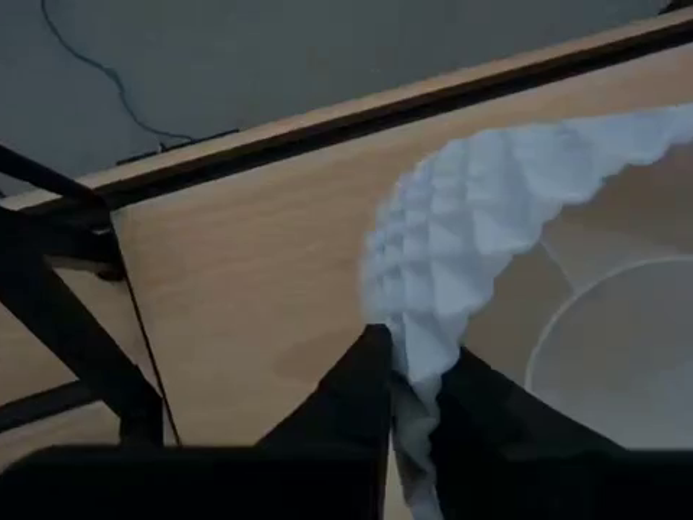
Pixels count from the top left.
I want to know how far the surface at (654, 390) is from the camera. Estimated at 13.6 centimeters.
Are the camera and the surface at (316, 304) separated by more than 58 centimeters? Nope.
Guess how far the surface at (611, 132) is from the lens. Roughly 8.4 centimeters from the viewpoint.
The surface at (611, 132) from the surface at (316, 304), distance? About 18.4 centimeters apart.
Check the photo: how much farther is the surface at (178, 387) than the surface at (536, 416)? 18.4 centimeters, approximately.
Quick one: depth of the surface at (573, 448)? The surface at (573, 448) sits about 5.5 centimeters away.
